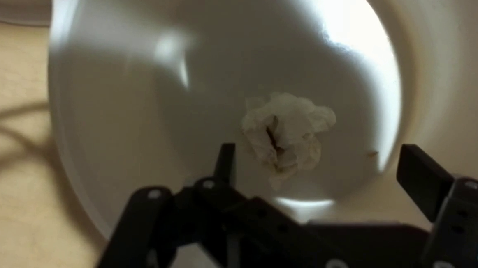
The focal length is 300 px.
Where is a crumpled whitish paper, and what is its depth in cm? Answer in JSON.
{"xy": [293, 124], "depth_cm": 17.3}
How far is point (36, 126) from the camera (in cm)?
21.3
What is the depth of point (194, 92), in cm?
20.7
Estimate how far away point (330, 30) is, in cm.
20.0
